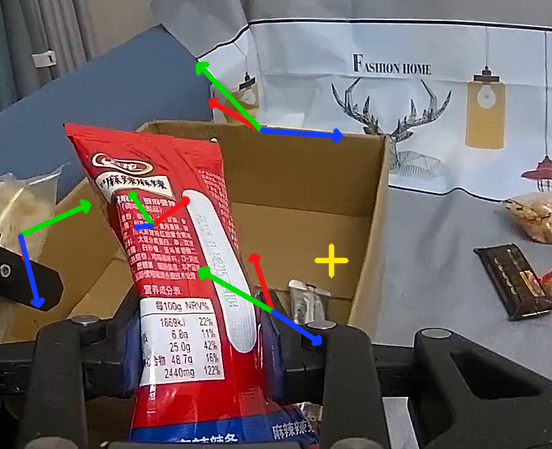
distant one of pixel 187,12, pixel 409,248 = Pixel 187,12.
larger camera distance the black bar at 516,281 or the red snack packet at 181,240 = The black bar.
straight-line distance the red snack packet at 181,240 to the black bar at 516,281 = 17.7 inches.
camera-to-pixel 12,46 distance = 36.0 inches.
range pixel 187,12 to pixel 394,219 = 18.8 inches.
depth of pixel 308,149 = 21.8 inches.
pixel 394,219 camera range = 24.4 inches.
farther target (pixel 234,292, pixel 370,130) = Pixel 370,130.
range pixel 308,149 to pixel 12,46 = 28.6 inches.
